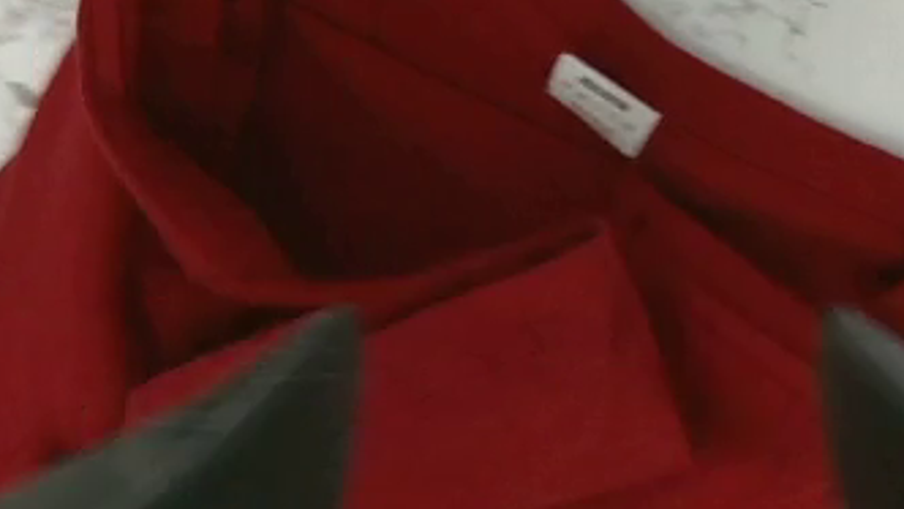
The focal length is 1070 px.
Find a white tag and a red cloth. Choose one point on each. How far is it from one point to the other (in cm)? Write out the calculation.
White tag: pixel (624, 121), depth ≈ 25.3 cm
Red cloth: pixel (298, 118), depth ≈ 27.0 cm
Difference in the image plane ≈ 8.3 cm
Depth difference = 27.0 − 25.3 = 1.7 cm
Straight-line distance = √(difference in the image plane² + depth difference²) = √(8.3² + 1.7²) = 8.5 cm
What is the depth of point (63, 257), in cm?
28.8
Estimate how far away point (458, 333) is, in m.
0.251
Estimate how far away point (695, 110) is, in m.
0.252
